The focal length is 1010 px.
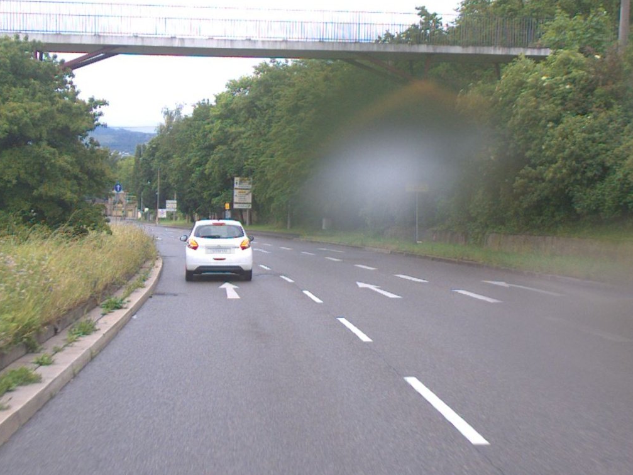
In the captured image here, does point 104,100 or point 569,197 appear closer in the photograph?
point 104,100

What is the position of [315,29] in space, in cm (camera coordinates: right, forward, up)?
(-6, 4097, 800)

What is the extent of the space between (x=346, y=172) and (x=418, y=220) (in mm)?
26930

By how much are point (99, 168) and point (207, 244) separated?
3.15m

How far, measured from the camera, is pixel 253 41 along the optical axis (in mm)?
40425

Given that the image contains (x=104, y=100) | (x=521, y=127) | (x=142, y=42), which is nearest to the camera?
(x=104, y=100)

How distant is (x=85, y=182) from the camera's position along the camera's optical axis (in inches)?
918

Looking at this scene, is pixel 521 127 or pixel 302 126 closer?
pixel 521 127

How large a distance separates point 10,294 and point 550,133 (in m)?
20.5

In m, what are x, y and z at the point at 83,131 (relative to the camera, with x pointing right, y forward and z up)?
(-5.03, 21.82, 2.19)

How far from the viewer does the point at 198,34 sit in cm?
4007

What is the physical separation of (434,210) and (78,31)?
18.4 meters

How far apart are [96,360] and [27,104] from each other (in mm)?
11115

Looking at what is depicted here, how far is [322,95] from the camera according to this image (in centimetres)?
6961

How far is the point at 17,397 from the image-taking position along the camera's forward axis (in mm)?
7986

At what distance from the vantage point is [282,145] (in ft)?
259

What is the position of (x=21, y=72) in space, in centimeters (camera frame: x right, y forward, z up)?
(-652, 2219, 346)

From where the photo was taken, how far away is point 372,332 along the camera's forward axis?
1414 centimetres

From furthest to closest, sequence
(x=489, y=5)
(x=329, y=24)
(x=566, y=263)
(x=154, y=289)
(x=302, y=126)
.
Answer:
(x=302, y=126), (x=489, y=5), (x=329, y=24), (x=566, y=263), (x=154, y=289)

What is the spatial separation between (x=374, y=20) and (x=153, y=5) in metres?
8.96

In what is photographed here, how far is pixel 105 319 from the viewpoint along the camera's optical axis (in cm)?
1406

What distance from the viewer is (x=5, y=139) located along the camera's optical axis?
68.5 feet

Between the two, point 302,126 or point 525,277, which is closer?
point 525,277
